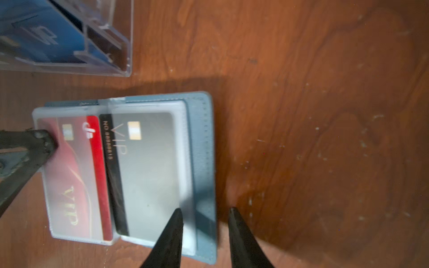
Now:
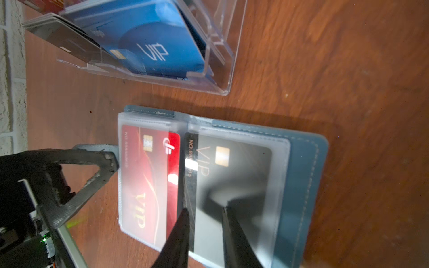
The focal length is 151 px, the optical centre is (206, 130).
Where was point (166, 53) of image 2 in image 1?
[55, 36]
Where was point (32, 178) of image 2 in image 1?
out of view
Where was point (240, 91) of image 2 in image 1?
[139, 71]
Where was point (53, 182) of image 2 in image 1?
out of view
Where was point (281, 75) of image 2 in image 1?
[166, 54]
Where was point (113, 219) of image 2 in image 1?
[41, 230]
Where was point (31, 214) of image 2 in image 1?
out of view
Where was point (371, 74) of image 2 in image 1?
[217, 49]
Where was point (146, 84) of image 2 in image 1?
[57, 75]
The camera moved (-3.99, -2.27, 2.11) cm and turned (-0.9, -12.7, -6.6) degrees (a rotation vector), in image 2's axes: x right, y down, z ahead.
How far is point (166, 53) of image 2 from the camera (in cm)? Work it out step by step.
Same point in image 1: (55, 36)
Lens distortion: small, but non-square pixels can throw off triangulation
Depth ≈ 8.5 cm
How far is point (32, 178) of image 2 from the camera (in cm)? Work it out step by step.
Same point in image 1: out of view, so can't triangulate
Depth ≈ 12.7 cm
